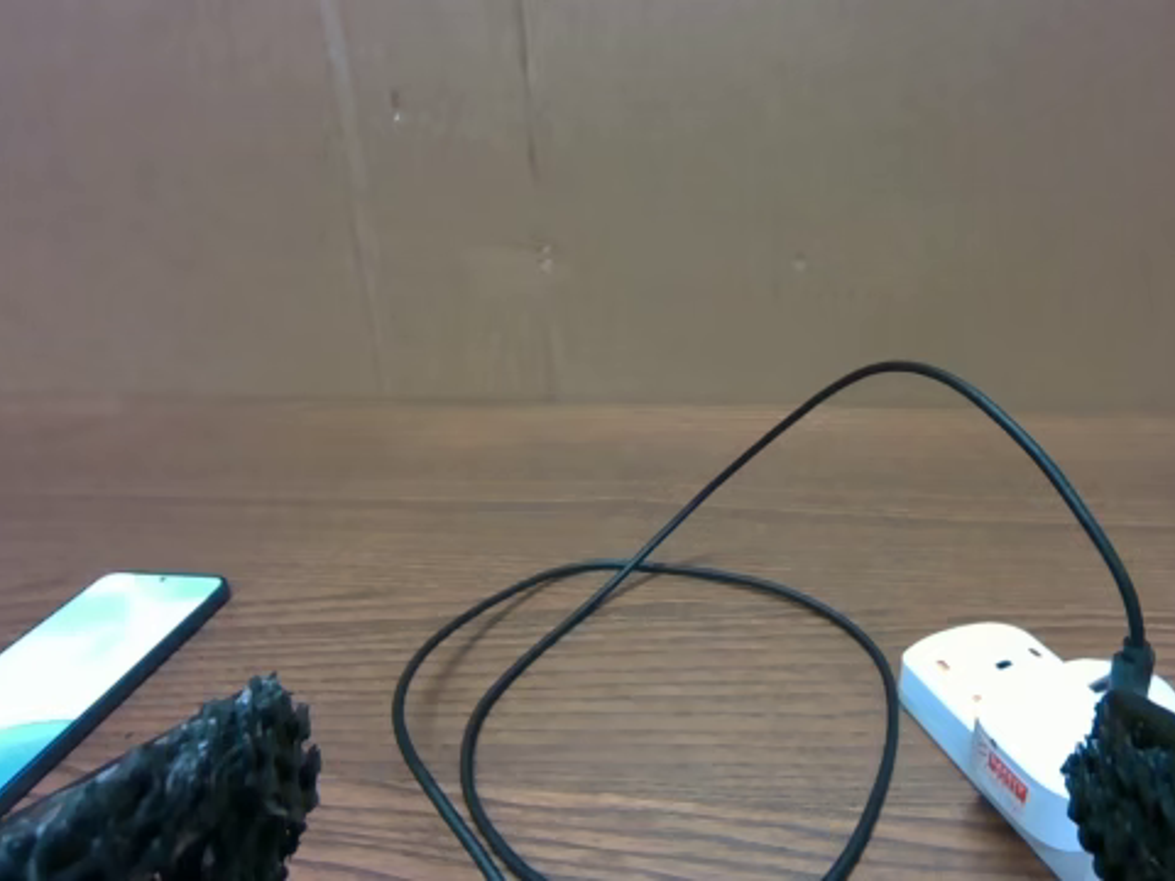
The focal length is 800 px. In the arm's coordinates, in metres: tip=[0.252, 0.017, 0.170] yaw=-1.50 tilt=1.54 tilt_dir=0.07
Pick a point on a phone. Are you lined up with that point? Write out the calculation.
Phone: pixel (23, 708)
Going straight down, the gripper lands: below the image
Gap right in the image ≈ -0.299 m
Gap up in the image ≈ 0.180 m
Image right, in the arm's axes = (cos(yaw), sin(yaw)) = (cos(-1.50), sin(-1.50)) = (0.071, -0.997)
Image up, in the arm's axes = (-sin(yaw), cos(yaw)) = (0.997, 0.071)
Move = gap right × image right + gap up × image up = -0.299 × (0.071, -0.997) + 0.180 × (0.997, 0.071) = (0.158, 0.311) m
Target = tip + move = (0.252, 0.017) + (0.158, 0.311) = (0.410, 0.328) m
Length of the move = √(0.158² + 0.311²) = 0.349 m
Lined up (within 0.02 m)? 0.349 ≥ 0.02, so no
